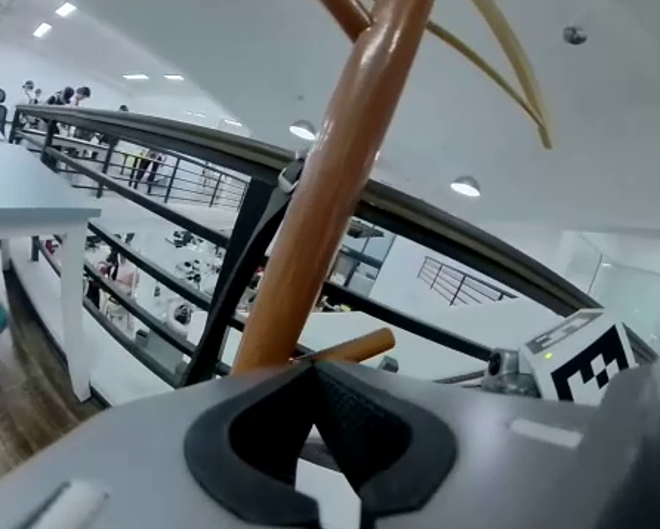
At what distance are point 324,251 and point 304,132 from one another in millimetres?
4058

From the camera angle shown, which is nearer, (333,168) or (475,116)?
(333,168)

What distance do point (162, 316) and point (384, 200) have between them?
5472 millimetres

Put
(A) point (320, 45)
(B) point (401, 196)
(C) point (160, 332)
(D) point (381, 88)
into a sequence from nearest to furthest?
(D) point (381, 88)
(B) point (401, 196)
(C) point (160, 332)
(A) point (320, 45)

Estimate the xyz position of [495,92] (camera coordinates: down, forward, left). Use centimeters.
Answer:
(-211.1, 203.4, -212.4)

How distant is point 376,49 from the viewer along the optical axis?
9.9 centimetres

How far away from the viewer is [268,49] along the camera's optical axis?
7.791 feet

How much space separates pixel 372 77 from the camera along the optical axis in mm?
99

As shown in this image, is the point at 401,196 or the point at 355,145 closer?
the point at 355,145

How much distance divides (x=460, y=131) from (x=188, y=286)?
13.590ft

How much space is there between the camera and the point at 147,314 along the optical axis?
581 mm

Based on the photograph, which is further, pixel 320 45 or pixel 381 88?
pixel 320 45

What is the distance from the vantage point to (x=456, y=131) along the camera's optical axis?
306.1cm

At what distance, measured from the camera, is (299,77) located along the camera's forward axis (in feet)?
10.102

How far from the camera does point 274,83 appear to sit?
3120mm

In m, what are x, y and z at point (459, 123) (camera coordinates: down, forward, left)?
(-2.153, 2.882, -2.054)

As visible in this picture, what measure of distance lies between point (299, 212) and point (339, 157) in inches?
1.37

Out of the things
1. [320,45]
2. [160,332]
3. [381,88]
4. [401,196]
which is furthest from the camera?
[320,45]

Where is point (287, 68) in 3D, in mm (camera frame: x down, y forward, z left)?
(-3152, 2835, 635)

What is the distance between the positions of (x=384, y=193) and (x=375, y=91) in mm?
324

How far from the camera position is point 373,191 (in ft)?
1.354

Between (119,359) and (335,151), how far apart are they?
39.92 inches

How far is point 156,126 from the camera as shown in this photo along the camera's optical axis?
43.8 cm
